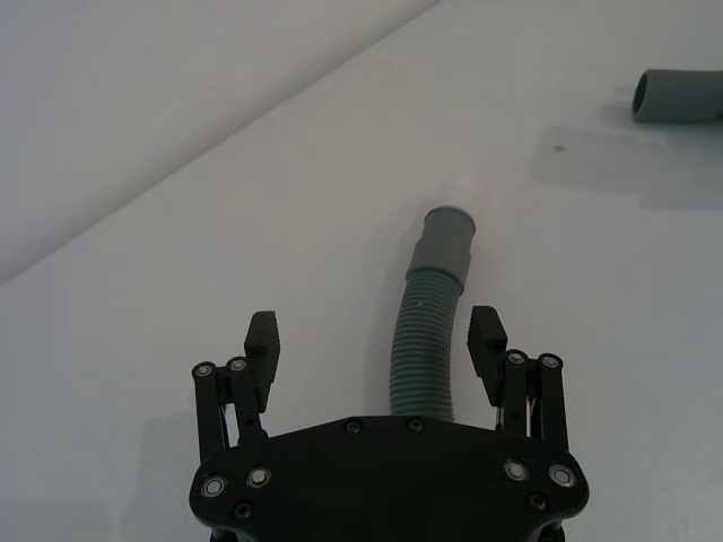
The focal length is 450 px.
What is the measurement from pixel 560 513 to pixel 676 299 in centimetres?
15.0

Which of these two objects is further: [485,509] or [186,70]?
[186,70]

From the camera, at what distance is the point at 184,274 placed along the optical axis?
0.197m

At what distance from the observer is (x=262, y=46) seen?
26.4cm

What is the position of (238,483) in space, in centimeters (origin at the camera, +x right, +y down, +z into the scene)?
(-2.6, 4.6, 9.6)

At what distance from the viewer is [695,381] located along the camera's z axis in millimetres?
173

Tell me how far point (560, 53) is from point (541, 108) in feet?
0.249

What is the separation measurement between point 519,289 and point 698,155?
0.531 feet

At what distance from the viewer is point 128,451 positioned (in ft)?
0.499

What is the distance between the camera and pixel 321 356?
6.84 inches

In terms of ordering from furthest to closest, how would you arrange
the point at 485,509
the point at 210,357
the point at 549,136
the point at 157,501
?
1. the point at 549,136
2. the point at 210,357
3. the point at 157,501
4. the point at 485,509

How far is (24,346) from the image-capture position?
0.577ft

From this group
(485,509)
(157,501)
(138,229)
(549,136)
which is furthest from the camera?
(549,136)

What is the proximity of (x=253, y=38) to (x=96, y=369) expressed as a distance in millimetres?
198

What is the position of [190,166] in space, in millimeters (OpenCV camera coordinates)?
(-91, -57, 237)

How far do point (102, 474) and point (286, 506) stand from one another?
3.66 inches

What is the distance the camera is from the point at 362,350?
176mm

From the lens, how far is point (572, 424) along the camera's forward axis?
0.526 ft

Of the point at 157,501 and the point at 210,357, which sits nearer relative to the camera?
the point at 157,501

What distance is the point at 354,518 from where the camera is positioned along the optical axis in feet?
0.290

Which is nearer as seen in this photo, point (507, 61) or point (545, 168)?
point (545, 168)

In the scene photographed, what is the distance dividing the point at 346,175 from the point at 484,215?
0.241ft

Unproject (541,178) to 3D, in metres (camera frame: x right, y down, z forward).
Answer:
(0.097, -0.050, 0.237)
